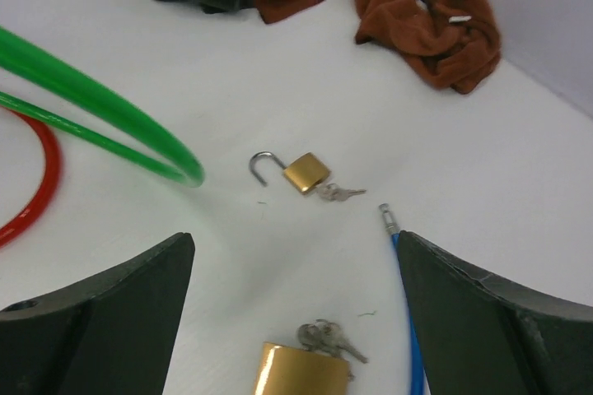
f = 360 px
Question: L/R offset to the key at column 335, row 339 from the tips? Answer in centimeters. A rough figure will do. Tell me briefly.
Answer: Probably 3 centimeters right.

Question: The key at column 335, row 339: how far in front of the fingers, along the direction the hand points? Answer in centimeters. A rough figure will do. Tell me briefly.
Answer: About 1 centimeter.

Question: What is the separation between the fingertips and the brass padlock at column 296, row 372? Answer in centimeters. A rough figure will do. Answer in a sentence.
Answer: It measures 16 centimeters.

